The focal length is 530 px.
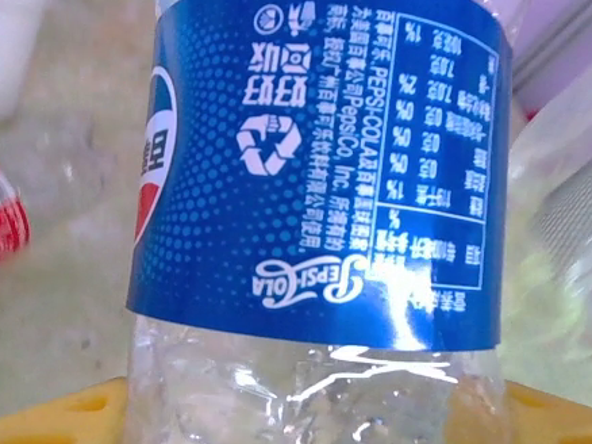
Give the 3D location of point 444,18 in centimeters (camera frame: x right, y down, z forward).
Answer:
(1.7, -2.3, 6.0)

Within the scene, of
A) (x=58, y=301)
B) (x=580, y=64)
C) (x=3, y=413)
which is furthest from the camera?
(x=580, y=64)

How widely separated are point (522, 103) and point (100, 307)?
75.5cm

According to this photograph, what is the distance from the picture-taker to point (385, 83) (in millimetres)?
58

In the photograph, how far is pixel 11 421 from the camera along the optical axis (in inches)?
2.92

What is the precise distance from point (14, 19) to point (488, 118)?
0.284 metres

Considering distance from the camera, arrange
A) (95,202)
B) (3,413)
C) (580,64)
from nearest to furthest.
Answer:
1. (3,413)
2. (95,202)
3. (580,64)

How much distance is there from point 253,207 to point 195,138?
0.038ft

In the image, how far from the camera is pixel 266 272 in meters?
0.057

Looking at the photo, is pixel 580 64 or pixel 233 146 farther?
pixel 580 64

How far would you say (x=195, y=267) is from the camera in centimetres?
6.0

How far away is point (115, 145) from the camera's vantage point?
1.252 ft

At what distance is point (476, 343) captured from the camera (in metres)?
0.064

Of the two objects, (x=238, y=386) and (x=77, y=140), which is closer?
(x=238, y=386)

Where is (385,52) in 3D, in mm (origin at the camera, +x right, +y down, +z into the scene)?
(10, -19, 58)

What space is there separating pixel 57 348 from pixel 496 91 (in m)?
0.282

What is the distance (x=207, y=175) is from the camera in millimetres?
61

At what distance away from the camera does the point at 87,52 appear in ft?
1.374

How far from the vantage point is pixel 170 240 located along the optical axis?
0.063 m

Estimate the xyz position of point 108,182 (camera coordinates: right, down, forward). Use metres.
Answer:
(-0.128, -0.027, 0.361)

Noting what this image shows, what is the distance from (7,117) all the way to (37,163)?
9.0 cm

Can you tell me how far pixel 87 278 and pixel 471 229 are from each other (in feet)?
0.966

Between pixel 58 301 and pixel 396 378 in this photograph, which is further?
pixel 58 301
